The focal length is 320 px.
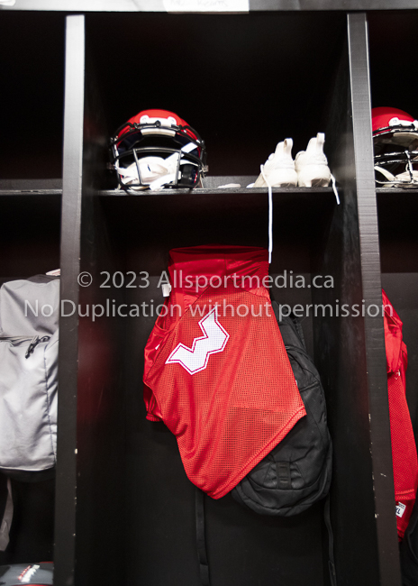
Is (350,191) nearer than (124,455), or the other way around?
(350,191)

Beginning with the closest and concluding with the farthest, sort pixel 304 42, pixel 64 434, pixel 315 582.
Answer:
pixel 64 434 < pixel 304 42 < pixel 315 582

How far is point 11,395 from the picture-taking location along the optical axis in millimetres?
826

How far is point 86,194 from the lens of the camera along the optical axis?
751 mm

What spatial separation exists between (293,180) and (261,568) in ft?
3.95

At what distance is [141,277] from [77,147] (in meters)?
0.49

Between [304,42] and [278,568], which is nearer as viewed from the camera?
[304,42]

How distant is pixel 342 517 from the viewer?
86cm

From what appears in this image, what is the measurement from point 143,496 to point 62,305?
0.75m

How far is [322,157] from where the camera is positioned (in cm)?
85

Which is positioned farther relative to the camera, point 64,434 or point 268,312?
point 268,312

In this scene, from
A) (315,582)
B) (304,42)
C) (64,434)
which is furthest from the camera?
(315,582)

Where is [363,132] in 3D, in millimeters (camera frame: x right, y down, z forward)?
(370, -385, 756)

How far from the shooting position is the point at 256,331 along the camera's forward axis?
3.23 feet

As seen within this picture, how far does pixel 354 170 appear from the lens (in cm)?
75

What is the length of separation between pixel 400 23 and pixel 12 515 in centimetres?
174

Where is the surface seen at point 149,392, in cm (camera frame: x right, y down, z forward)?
(-19, 32, 102)

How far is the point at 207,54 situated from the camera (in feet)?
2.91

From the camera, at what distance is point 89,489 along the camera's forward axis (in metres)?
0.74

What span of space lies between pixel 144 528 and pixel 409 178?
1.33 m

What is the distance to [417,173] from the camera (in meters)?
0.87

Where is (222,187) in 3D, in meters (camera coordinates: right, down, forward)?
(0.03, -0.28, 0.84)

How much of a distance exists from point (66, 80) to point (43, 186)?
467 mm
